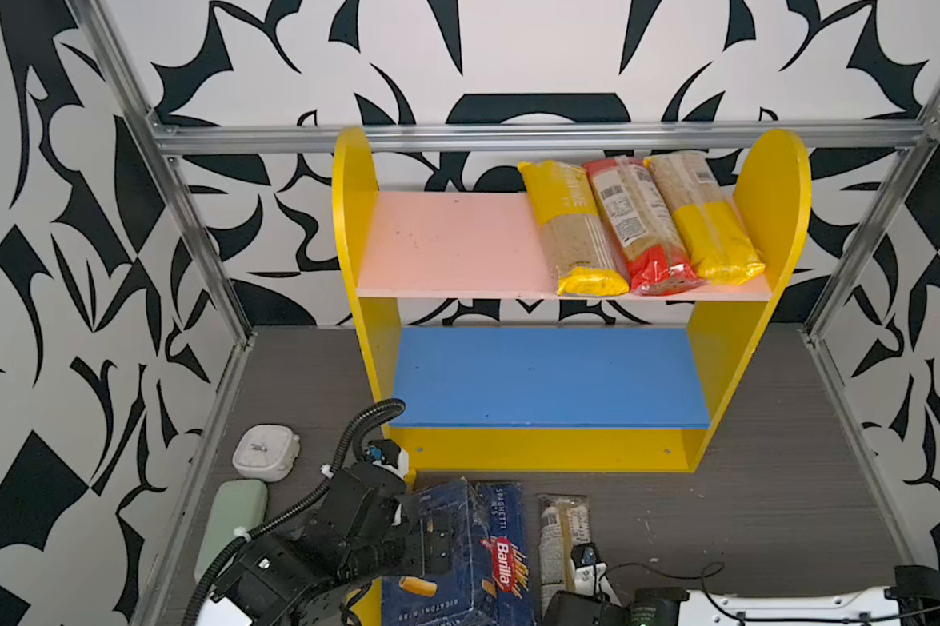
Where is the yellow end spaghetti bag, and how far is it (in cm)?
(720, 242), 71.9 cm
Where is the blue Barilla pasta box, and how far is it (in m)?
(442, 607), 0.770 m
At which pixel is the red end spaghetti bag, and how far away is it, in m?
(643, 227), 0.729 m
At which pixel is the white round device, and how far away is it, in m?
(263, 452), 1.001 m
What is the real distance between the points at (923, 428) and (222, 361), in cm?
127.8
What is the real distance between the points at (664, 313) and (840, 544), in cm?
54.0
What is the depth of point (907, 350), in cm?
100.5
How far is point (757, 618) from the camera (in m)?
0.514
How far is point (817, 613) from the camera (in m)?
0.488
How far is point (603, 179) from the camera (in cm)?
82.5
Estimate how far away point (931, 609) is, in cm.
44.1
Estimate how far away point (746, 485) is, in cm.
101.4
